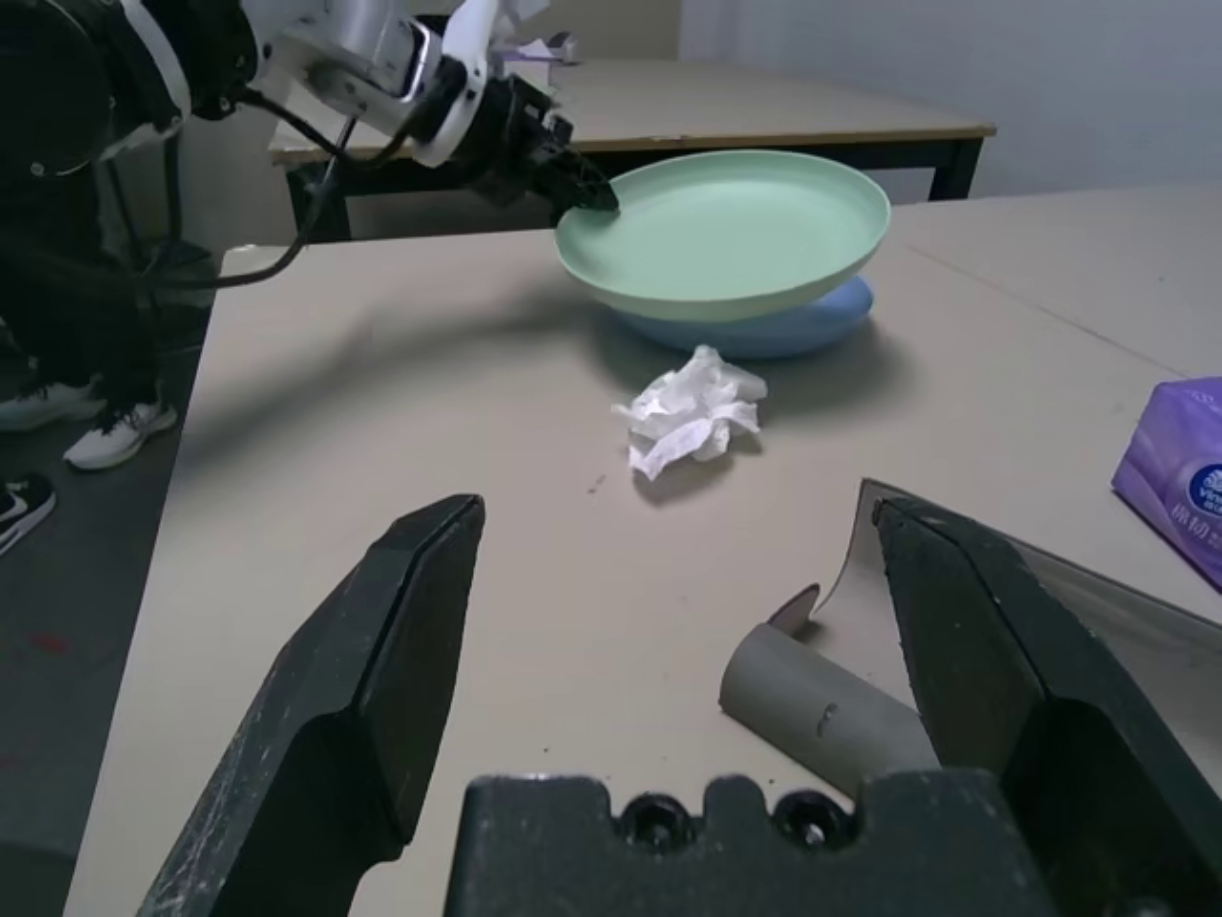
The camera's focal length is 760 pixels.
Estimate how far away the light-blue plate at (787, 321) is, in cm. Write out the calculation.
True size ≈ 13.4 cm
Opposite edges: (654, 340), (869, 310)
Apparent size = √((869 - 654)² + (340 - 310)²) = 217 px
Distance = focal length · true size / apparent size = 760 · 13.4 / 217 = 46.9 cm
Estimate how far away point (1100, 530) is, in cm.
33.3
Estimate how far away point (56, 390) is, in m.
1.622
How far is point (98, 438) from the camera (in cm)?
156.1
